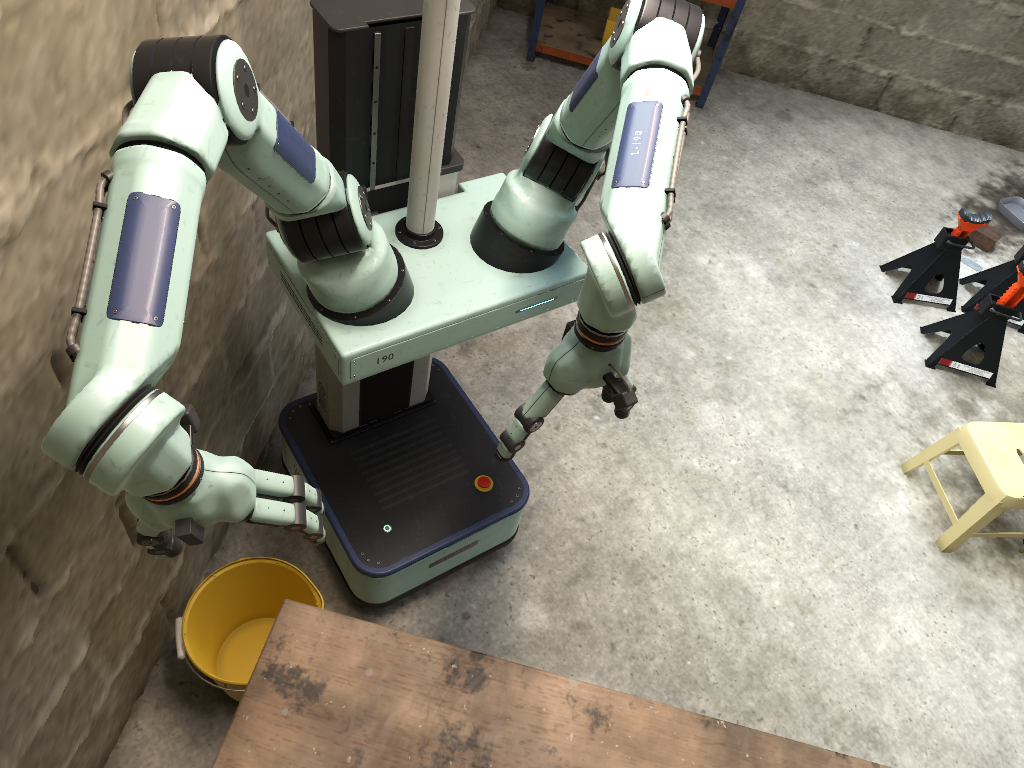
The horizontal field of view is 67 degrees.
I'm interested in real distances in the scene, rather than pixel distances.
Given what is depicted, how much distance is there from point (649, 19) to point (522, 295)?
1.842ft

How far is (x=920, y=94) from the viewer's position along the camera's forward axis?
396.7 cm

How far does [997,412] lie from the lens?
2800 mm

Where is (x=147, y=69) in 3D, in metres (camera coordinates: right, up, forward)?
(-0.334, 0.288, 0.709)

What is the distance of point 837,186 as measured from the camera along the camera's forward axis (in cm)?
355.8

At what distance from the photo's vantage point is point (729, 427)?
8.335 ft

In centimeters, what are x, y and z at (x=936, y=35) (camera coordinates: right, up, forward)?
(205.6, 168.8, 374.5)

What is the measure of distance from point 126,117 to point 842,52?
158.33 inches

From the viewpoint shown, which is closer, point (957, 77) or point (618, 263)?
point (618, 263)

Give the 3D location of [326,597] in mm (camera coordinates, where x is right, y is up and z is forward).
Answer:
(-470, -541, 1961)

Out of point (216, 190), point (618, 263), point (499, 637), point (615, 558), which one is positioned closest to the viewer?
point (618, 263)

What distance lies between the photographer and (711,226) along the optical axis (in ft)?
10.518

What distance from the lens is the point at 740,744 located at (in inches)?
40.66

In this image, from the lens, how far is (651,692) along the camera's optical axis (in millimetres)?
1950

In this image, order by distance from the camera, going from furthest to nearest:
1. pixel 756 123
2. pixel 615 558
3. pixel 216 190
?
pixel 756 123
pixel 615 558
pixel 216 190

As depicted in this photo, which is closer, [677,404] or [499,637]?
[499,637]

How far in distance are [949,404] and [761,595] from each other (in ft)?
3.891

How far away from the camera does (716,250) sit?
10.209 feet

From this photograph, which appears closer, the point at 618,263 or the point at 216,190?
the point at 618,263

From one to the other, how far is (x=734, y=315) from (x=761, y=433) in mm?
539

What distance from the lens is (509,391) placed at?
247.9 centimetres

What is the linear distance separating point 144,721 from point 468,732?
1.100 metres

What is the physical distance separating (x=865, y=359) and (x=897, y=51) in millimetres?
1937
